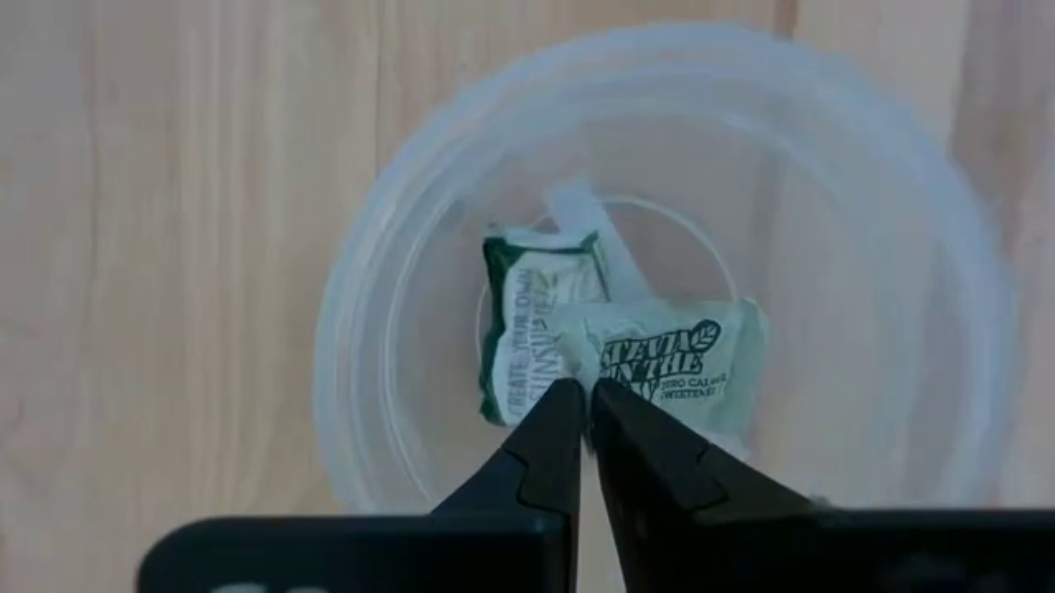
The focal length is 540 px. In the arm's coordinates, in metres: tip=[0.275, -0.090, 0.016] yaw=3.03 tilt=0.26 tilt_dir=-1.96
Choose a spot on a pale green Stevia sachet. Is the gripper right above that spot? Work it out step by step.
Pale green Stevia sachet: pixel (679, 348)
Going straight down, the gripper lands at: (573, 382)
Offset right in the image: about 0.024 m
Offset up in the image: about 0.008 m
Image right, in the arm's axes = (cos(yaw), sin(yaw)) = (cos(3.03), sin(3.03)) = (-0.994, 0.111)
Image up, in the arm's axes = (-sin(yaw), cos(yaw)) = (-0.111, -0.994)
Move = offset right * image right + offset up * image up = 0.024 * (-0.994, 0.111) + 0.008 * (-0.111, -0.994) = (-0.025, -0.005) m
Goal = tip + move = (0.275, -0.090) + (-0.025, -0.005) = (0.250, -0.095) m
Distance to move = sqrt((-0.025)^2 + (-0.005)^2) = 0.025 m
Lined up (within 0.02 m)? 0.025 >= 0.02, so no
